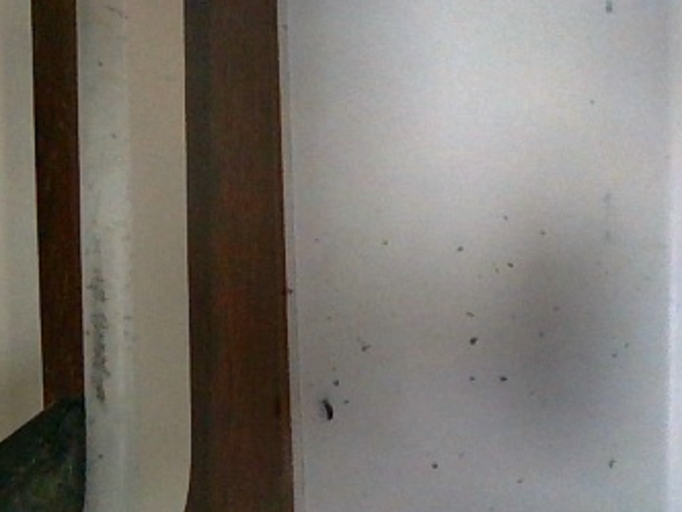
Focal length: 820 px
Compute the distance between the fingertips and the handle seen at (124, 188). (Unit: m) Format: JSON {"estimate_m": 0.048}
